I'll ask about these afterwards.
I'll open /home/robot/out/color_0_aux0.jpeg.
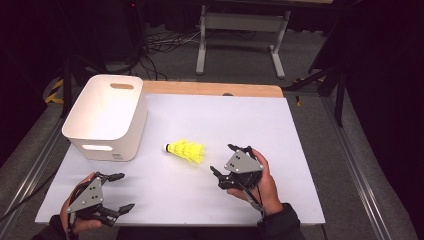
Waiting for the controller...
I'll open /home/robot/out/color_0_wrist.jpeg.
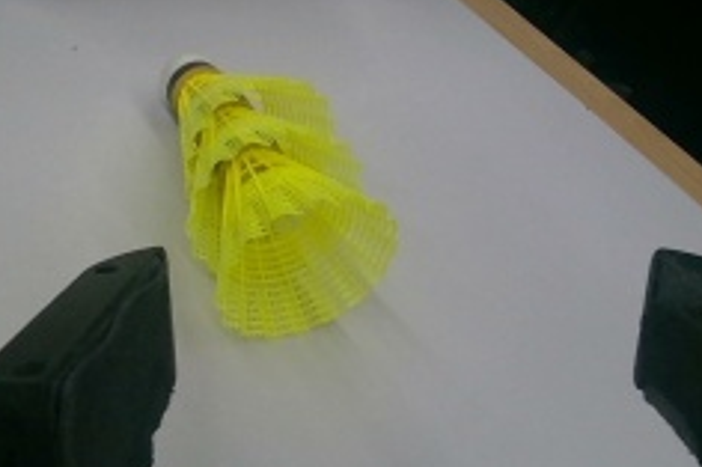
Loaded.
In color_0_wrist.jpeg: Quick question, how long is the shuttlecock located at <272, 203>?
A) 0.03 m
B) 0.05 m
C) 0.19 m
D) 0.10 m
D
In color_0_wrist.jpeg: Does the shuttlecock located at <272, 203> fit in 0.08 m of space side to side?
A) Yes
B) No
A
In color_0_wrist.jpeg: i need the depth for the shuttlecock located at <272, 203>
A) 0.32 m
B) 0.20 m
B
